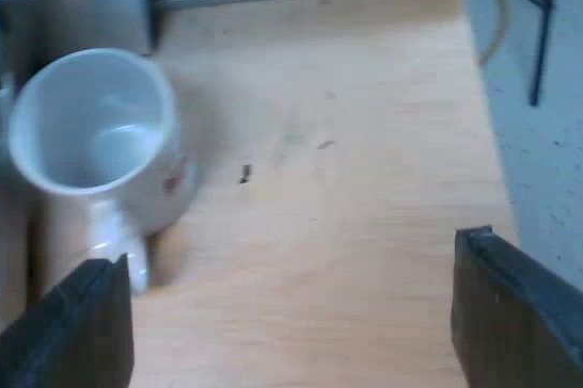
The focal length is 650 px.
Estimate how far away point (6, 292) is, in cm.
35.8
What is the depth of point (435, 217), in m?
0.408
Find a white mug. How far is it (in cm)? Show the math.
Position in the image: (96, 142)
Opposite edges: (46, 66), (171, 222)
Apparent size = √((171 - 46)² + (222 - 66)²) = 200 px
Physical size ≈ 11.9 cm
Depth = focal length · physical size / apparent size = 650 · 11.9 / 200 = 38.7 cm
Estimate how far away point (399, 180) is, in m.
0.418
